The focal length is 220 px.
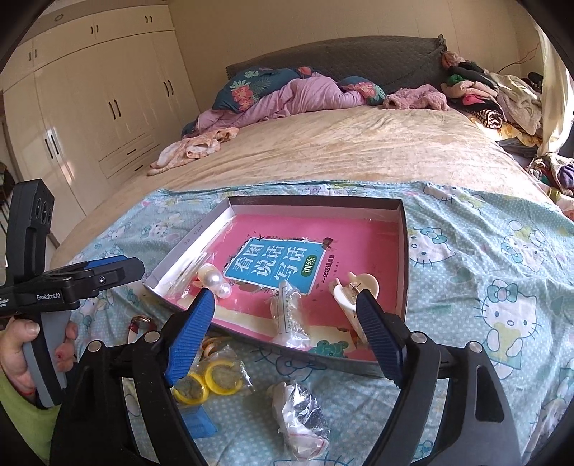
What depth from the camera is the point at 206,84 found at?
218.4cm

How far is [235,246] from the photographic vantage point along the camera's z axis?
332 millimetres

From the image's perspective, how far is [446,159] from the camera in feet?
1.412

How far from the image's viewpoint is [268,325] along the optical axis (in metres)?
0.211

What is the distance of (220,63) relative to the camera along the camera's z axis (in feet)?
6.320

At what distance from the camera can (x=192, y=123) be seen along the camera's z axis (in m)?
1.312

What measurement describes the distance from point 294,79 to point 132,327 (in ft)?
5.159

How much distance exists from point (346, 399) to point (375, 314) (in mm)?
113

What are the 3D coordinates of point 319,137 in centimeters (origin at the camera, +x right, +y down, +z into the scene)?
(12.3, -34.8, 71.7)

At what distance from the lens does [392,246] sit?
0.848ft

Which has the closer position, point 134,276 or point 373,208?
point 134,276

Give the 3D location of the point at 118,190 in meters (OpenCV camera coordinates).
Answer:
(-1.009, -0.275, 1.035)

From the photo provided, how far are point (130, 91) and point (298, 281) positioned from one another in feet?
8.710

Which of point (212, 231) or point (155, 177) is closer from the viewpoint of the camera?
point (212, 231)

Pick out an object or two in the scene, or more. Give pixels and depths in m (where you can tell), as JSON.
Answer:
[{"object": "crumpled bag", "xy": [301, 416], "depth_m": 0.126}, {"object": "small bagged chain", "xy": [291, 315]}]

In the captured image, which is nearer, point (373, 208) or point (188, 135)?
point (373, 208)

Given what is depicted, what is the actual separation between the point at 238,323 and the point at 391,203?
0.251 metres

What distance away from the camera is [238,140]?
1.015 m
